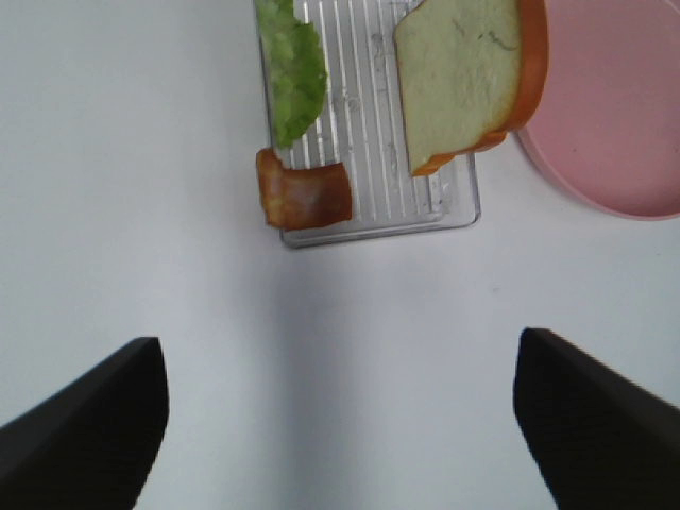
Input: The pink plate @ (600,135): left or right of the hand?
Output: That's right.
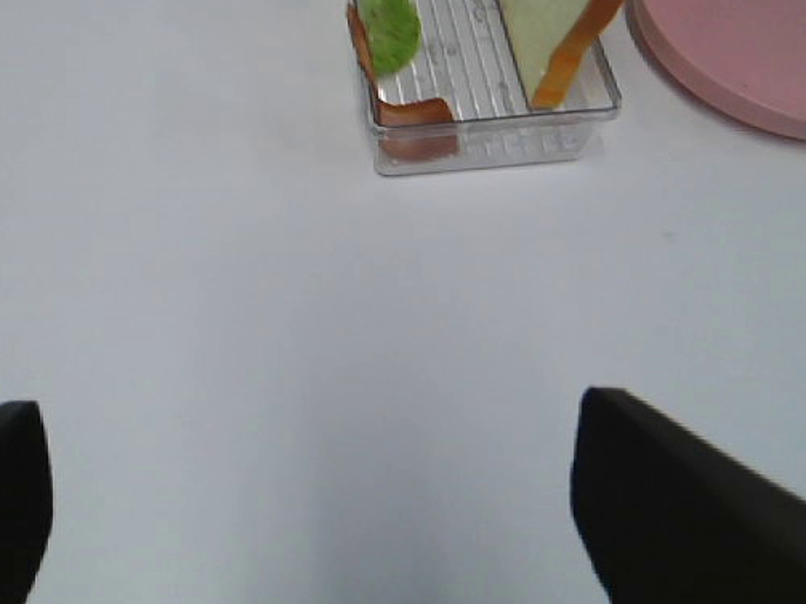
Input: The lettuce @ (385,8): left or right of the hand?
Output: That's right.
